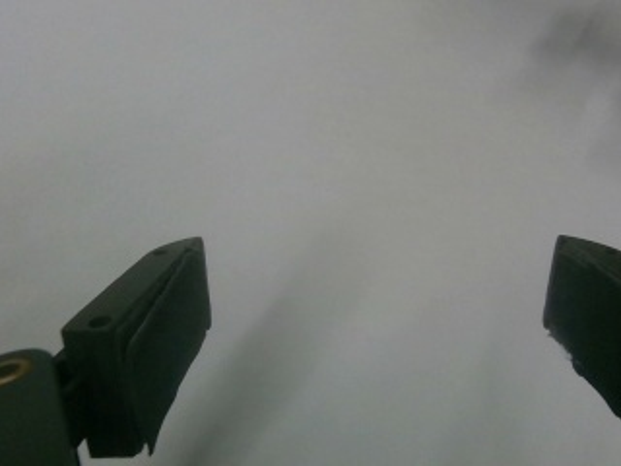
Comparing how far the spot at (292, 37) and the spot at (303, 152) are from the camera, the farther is the spot at (292, 37).
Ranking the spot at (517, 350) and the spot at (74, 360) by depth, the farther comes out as the spot at (517, 350).
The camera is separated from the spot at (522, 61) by 271 mm.
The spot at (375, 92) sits 225 mm from the camera.
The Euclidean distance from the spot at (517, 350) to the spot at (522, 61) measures 201 mm.
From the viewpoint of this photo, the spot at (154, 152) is 179 mm away.
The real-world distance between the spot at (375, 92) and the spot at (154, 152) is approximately 118 mm.
